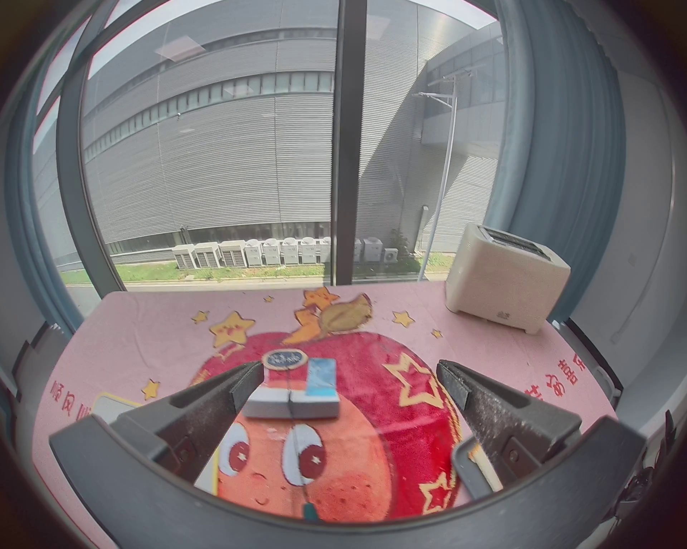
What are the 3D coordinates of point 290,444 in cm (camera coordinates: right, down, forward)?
(-5.8, 18.9, 15.9)

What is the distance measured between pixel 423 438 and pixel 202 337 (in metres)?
0.368

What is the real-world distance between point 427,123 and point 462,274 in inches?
19.21

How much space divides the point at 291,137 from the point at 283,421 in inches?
28.45

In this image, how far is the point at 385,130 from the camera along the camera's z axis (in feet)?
1.558

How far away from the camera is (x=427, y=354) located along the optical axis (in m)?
0.272

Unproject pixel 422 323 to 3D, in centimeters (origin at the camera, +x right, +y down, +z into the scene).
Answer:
(14.9, 9.2, 32.9)

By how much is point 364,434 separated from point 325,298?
25.5 cm

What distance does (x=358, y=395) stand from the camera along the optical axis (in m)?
0.217

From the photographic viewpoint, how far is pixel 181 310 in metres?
0.326

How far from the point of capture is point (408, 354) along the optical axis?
27.3cm

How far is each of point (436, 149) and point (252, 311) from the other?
69.7 centimetres

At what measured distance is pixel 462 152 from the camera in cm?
50.0

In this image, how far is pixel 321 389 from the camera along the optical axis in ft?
0.691

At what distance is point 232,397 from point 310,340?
0.232 meters

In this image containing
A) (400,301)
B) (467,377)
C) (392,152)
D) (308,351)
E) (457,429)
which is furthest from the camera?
(392,152)

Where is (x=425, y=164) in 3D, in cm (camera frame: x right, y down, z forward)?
(27.3, -36.6, 53.2)

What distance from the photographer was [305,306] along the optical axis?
0.358 m

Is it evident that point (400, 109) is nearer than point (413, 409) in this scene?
No

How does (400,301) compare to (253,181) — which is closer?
(400,301)

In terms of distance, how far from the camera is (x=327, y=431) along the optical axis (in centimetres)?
17.6

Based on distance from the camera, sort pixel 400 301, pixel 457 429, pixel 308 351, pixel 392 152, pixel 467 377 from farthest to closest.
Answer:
pixel 392 152 > pixel 400 301 > pixel 308 351 > pixel 457 429 > pixel 467 377

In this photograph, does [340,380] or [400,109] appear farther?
[400,109]
